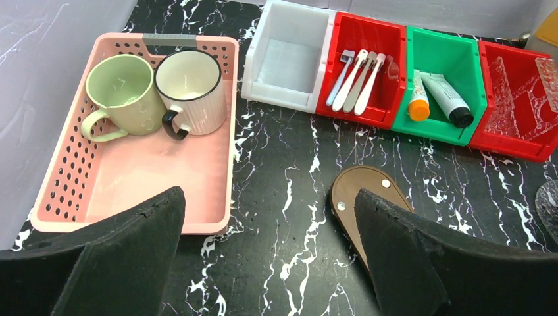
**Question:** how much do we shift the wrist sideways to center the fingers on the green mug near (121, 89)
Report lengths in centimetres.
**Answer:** 22.2cm to the left

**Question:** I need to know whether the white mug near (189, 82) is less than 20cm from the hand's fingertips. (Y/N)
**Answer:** N

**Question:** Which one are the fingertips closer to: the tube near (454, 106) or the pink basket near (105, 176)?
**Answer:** the pink basket

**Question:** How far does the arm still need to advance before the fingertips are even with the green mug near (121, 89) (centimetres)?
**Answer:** 26.4cm

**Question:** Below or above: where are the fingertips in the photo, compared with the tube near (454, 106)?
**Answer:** below

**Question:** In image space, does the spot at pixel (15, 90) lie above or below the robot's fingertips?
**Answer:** above

